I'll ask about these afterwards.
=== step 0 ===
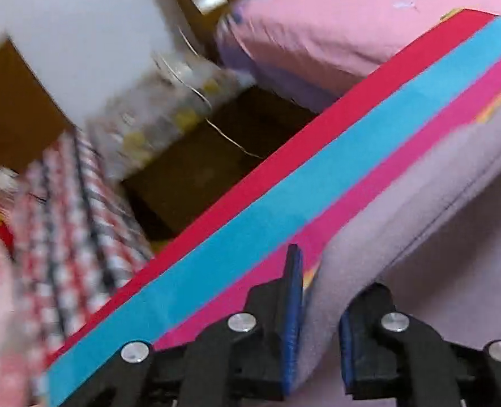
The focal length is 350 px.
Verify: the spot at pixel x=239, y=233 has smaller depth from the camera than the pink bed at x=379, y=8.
yes
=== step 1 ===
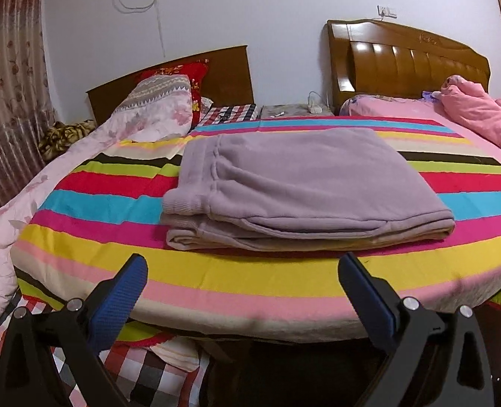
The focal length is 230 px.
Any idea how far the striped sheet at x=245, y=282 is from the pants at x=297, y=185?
Between the striped sheet at x=245, y=282 and the pants at x=297, y=185, the distance is 114 millimetres.
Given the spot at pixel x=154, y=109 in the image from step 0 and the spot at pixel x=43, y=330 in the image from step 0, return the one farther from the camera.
As for the spot at pixel x=154, y=109 in the image from step 0 and the spot at pixel x=43, y=330 in the image from step 0, the farther away is the spot at pixel x=154, y=109 in the image from step 0.
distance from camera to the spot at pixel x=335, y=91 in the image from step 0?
Along the camera's viewing axis, the spot at pixel x=335, y=91 in the image from step 0 is 772 millimetres out.
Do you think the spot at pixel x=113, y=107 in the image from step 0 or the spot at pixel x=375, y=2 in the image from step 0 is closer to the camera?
Between the spot at pixel x=113, y=107 in the image from step 0 and the spot at pixel x=375, y=2 in the image from step 0, the lens is nearest to the spot at pixel x=375, y=2 in the image from step 0.
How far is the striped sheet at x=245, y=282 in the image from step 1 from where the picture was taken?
Relative to the camera, the striped sheet at x=245, y=282 in the image from step 1 sits at a depth of 214 millimetres.
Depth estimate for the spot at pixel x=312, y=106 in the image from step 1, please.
From where the picture was taken, the spot at pixel x=312, y=106 in the image from step 1 is about 1344 millimetres away.
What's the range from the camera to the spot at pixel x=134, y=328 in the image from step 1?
The range from the camera to the spot at pixel x=134, y=328 in the image from step 1 is 275 millimetres.
